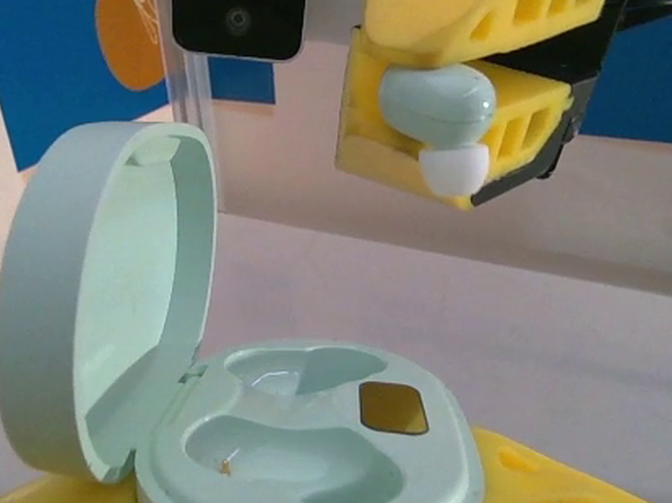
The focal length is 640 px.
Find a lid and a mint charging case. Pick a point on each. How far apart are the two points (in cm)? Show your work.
Lid: at (107, 286), depth ≈ 8.2 cm
Mint charging case: at (312, 474), depth ≈ 7.1 cm
Gap in the image plane ≈ 3.3 cm
Depth gap = 8.2 − 7.1 = 1.1 cm
Total distance = √(gap in the image plane² + depth gap²) = √(3.3² + 1.1²) = 3.5 cm
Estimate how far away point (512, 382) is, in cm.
51.4
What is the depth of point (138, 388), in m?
0.09
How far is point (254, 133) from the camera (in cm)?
84.6
